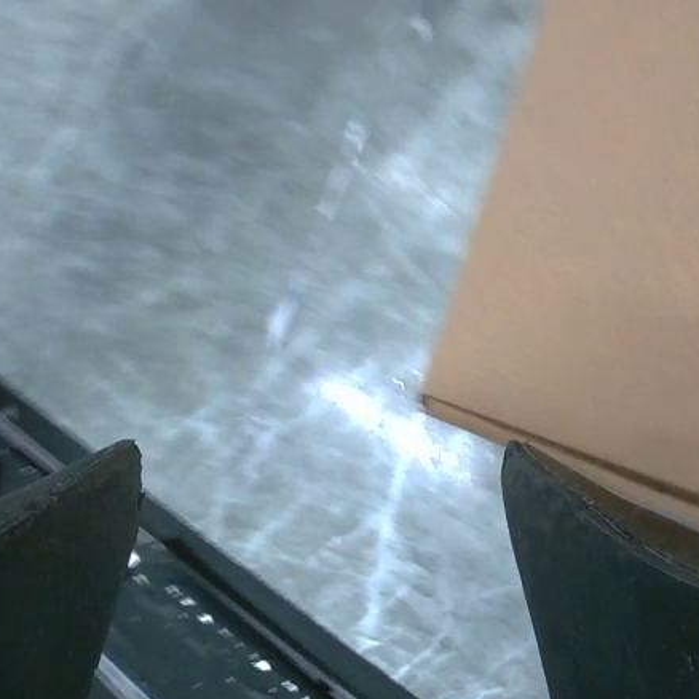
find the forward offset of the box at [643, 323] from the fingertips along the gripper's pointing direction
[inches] 1.5 inches
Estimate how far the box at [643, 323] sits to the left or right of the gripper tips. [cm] Right by 8.6 centimetres
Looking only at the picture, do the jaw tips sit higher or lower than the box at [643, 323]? Lower
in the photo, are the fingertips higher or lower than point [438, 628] Higher
